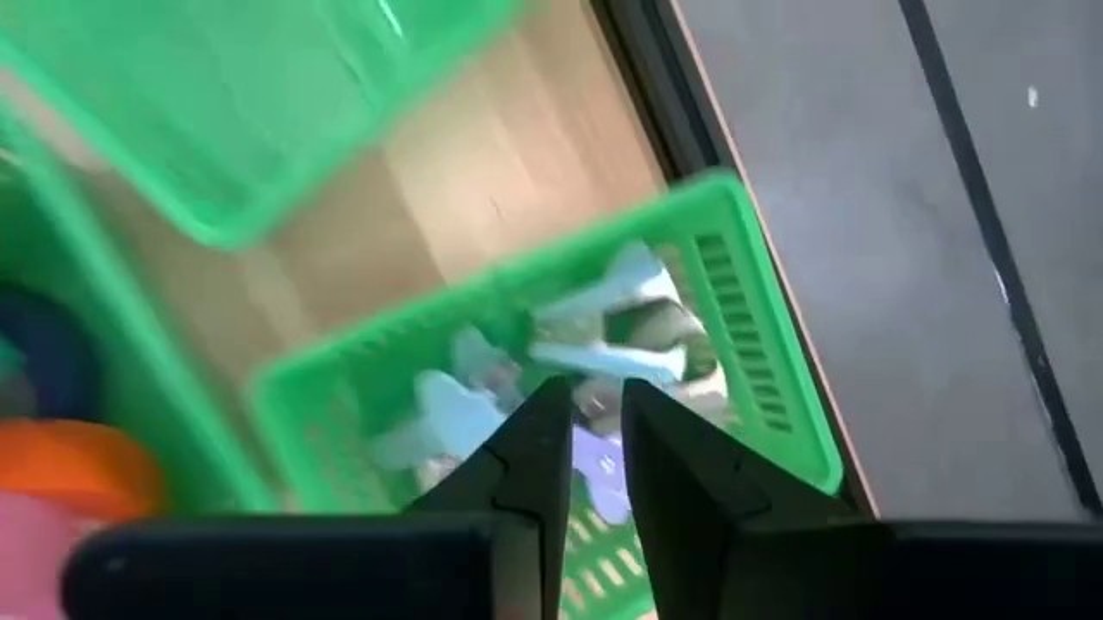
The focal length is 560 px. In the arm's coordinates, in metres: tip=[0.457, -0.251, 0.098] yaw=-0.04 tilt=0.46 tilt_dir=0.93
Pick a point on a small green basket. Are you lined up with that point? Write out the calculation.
Small green basket: at (335, 390)
Where the gripper would land: (516, 369)
Offset right in the image ≈ -0.059 m
Offset up in the image ≈ -0.006 m
Image right, in the arm's axes = (cos(yaw), sin(yaw)) = (cos(-0.04), sin(-0.04)) = (0.999, -0.040)
Image up, in the arm's axes = (-sin(yaw), cos(yaw)) = (0.040, 0.999)
Move = offset right × image right + offset up × image up = -0.059 × (0.999, -0.040) + (-0.006) × (0.040, 0.999) = (-0.059, -0.004) m
New position = tip + move = (0.457, -0.251) + (-0.059, -0.004) = (0.398, -0.255) m
Length of the move = √((-0.059)² + (-0.004)²) = 0.059 m
Lined up (within 0.02 m)? 0.059 ≥ 0.02, so no
